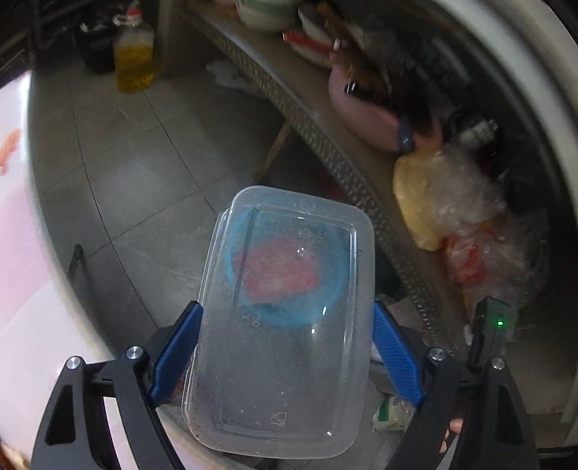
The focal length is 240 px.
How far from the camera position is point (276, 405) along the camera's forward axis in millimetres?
92

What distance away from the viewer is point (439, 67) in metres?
0.364

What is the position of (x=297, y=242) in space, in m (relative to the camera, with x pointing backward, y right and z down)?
(-0.132, 0.005, 0.004)

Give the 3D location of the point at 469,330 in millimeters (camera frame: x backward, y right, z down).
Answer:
(-383, 406, 208)

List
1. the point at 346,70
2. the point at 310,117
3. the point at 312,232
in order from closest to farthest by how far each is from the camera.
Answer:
the point at 312,232 → the point at 346,70 → the point at 310,117

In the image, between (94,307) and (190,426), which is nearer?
(190,426)

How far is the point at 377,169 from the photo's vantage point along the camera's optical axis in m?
0.406

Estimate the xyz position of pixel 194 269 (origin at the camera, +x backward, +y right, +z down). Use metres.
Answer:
(-0.528, -0.223, 0.080)

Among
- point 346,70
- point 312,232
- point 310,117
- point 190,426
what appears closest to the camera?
point 190,426

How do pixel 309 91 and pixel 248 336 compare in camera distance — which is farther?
pixel 309 91

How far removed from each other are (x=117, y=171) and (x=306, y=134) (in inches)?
20.65

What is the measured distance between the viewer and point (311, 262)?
128 mm

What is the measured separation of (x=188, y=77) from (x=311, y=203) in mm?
932

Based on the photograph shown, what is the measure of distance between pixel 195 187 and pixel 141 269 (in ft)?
0.851

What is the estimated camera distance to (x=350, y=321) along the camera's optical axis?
11.5cm

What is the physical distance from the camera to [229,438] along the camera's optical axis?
7.9 centimetres

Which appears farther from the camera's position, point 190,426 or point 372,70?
point 372,70

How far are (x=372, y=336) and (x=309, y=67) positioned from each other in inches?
20.80

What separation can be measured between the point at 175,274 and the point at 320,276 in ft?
1.567

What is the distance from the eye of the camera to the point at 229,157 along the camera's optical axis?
2.196 feet

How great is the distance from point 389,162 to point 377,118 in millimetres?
121

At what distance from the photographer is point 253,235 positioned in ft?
0.421

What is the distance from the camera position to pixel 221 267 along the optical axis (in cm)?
11.7
